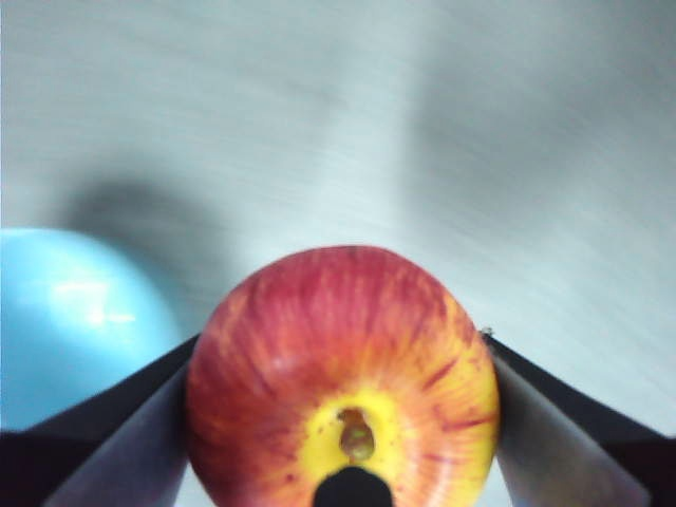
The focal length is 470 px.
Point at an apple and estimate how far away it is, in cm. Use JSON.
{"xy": [339, 359], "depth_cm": 8.8}
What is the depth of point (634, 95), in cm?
21.3
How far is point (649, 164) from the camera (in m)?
0.217
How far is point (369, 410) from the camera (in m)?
0.088
